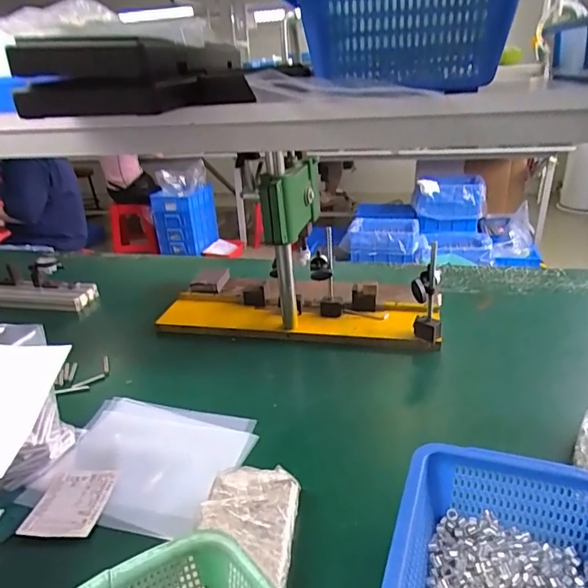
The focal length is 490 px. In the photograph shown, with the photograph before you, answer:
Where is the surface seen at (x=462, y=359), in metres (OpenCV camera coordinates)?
(0.328, 0.127, 0.944)

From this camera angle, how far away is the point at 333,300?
1058 millimetres

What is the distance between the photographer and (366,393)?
0.82m

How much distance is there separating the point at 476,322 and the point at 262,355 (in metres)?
0.47

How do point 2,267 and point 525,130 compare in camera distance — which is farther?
point 2,267

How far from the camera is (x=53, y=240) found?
2.52 metres

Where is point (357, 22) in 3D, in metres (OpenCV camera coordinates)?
(0.060, -0.255, 0.455)

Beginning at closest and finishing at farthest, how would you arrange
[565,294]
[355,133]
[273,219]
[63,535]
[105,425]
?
[355,133] → [63,535] → [105,425] → [273,219] → [565,294]

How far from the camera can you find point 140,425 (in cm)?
79.8

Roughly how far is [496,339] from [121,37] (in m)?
0.86

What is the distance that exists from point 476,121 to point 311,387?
52.7 centimetres

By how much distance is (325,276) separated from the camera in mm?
1035

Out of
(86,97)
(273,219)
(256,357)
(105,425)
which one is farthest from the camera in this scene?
(256,357)

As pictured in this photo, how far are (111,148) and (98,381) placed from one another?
0.50 metres

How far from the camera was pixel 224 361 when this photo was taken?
1.01m

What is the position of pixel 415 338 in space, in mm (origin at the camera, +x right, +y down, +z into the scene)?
(241, 89, 967)

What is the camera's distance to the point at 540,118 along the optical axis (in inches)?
18.33

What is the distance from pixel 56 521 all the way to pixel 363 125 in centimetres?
61.1

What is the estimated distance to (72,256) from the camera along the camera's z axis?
1.62 metres

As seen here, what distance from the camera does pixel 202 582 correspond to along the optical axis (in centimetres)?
46.4

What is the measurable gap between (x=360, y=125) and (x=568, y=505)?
18.29 inches

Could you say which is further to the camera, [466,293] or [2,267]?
[2,267]

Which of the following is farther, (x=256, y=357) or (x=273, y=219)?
(x=256, y=357)
